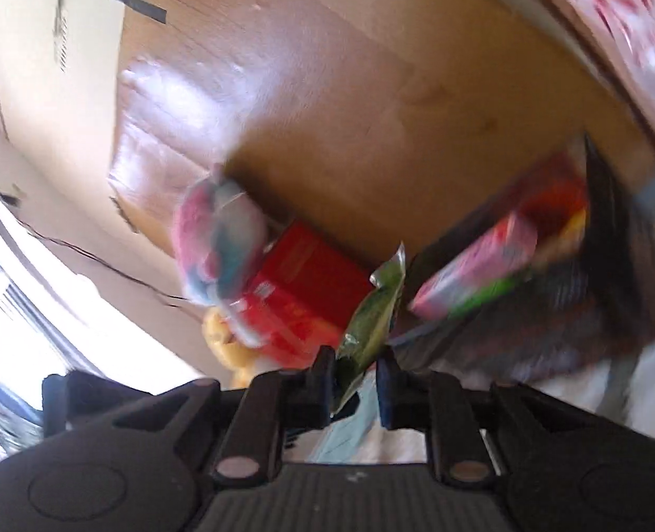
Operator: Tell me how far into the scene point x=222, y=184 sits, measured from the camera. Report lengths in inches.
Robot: About 18.8 inches.
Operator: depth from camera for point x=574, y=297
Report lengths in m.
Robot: About 0.168 metres.
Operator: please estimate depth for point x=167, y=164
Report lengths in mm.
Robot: About 562 millimetres.
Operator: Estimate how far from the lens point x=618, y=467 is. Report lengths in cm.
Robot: About 4.5 centimetres.
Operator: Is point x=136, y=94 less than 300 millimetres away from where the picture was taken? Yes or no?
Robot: No.
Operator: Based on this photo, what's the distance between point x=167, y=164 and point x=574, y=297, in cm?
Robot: About 57.0 centimetres.
